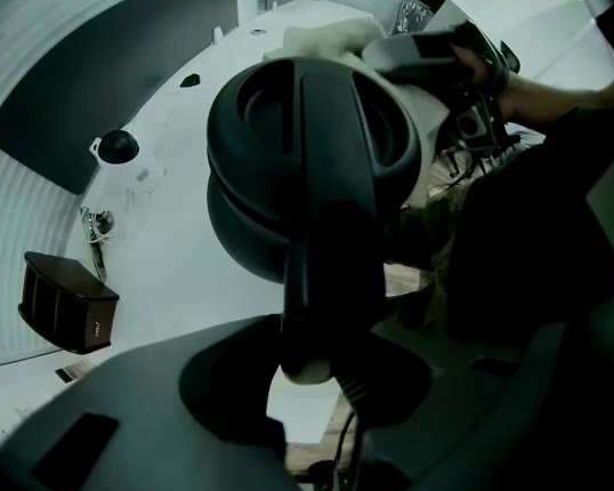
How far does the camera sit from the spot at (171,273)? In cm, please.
The spot at (171,273) sits about 22.5 cm away.
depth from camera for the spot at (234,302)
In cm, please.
I'd estimate 24.0 cm.
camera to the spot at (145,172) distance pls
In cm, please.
I'd say 19.7 cm.
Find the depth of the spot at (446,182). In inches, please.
Approximately 57.1 in.
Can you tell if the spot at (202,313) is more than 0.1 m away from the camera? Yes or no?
yes
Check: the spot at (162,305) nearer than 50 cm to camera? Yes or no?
yes
